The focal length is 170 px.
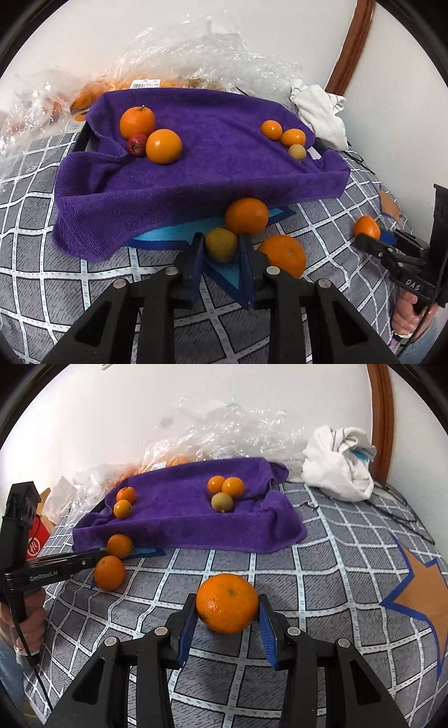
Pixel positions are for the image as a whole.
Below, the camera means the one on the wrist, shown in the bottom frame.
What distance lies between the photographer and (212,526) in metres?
0.169

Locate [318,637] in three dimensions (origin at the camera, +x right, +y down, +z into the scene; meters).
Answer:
(0.066, 0.060, 0.102)

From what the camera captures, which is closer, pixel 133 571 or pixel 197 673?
pixel 197 673

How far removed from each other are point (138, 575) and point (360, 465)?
0.395 meters

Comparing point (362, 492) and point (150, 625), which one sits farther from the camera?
point (362, 492)

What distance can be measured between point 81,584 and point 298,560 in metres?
0.273

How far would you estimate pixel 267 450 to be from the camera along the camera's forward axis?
34.9 centimetres

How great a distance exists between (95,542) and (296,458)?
0.442m

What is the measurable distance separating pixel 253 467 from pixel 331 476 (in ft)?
0.466

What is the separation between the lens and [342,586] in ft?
0.400

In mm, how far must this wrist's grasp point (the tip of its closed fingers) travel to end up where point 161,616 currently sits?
59

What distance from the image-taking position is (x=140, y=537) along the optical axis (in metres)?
0.191

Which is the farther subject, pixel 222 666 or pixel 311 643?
pixel 222 666

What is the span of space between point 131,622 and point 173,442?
456 millimetres

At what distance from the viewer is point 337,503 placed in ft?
0.727

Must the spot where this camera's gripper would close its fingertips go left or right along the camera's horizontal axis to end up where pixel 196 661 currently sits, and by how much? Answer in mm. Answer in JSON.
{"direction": "left", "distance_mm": 23}

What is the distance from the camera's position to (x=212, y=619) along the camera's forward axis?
9.9 centimetres

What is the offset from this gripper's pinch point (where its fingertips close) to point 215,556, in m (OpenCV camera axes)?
(-0.014, -0.035, 0.049)

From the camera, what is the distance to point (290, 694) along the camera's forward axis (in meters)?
0.043

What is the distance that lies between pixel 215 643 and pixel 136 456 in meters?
0.595

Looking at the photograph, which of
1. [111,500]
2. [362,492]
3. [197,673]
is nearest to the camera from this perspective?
[197,673]

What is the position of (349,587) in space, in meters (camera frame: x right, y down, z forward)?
(0.104, 0.028, 0.119)

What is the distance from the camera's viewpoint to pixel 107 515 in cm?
26.3

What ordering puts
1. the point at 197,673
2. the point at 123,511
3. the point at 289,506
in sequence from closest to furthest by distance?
the point at 197,673 → the point at 289,506 → the point at 123,511

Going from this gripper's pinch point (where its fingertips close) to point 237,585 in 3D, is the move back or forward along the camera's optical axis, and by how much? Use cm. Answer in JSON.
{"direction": "back", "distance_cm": 2.1}

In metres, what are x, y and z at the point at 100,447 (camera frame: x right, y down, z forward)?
(-0.471, -0.400, 0.414)

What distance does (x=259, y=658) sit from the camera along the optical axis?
0.332 feet
